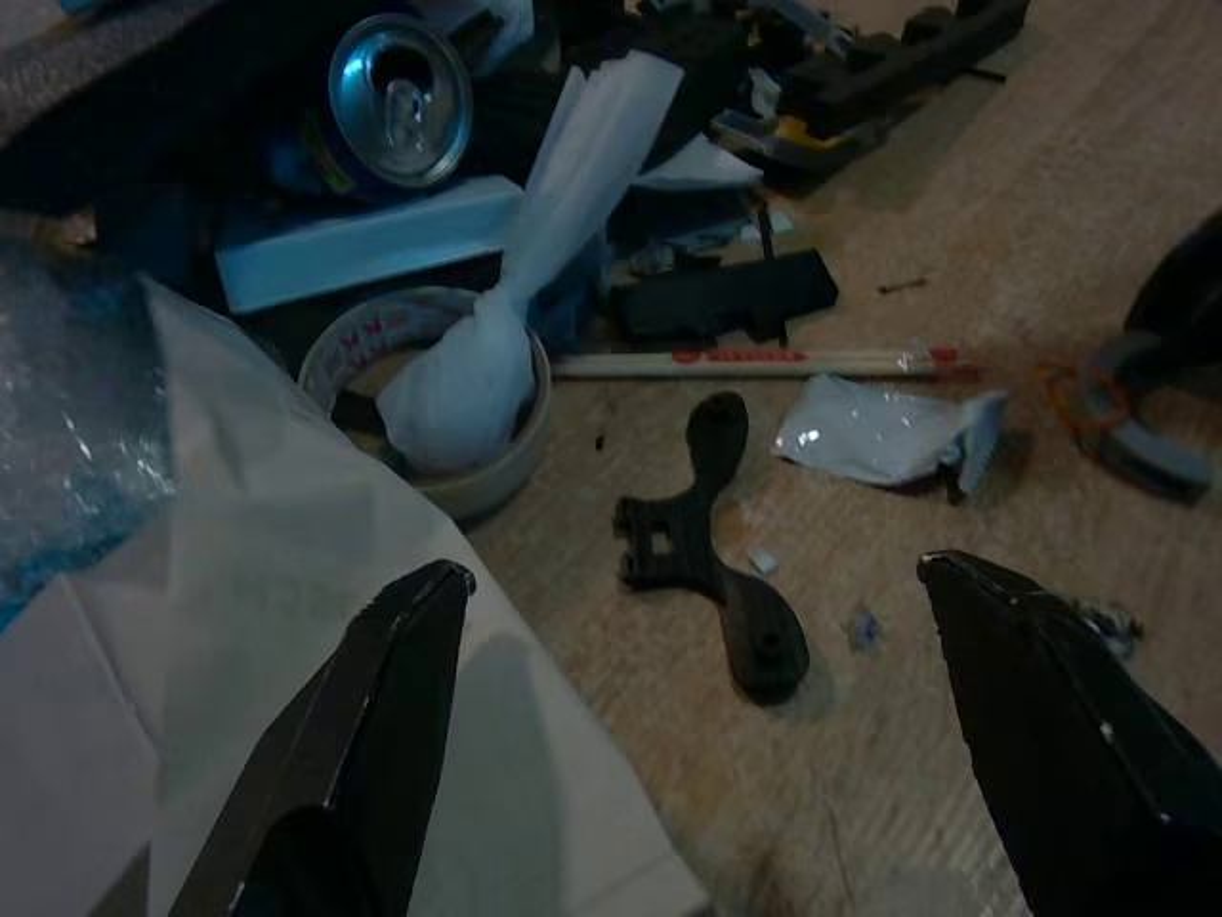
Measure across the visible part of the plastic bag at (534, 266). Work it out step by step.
Real size ≈ 14.9 cm
Edge pixels: (415, 467), (657, 60)
Size in the image = √((657 - 415)² + (467 - 60)²) = 474 px
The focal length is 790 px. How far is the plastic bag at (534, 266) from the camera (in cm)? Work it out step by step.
Depth = focal length · real size / size in the image = 790 · 14.9 / 474 = 24.8 cm
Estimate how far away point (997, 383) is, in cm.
27.0
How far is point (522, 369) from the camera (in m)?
0.252
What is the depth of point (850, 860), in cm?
17.7
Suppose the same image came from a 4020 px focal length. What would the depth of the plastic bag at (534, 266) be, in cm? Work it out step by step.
Depth = focal length · real size / size in the image = 4020 · 14.9 / 474 = 126.4 cm
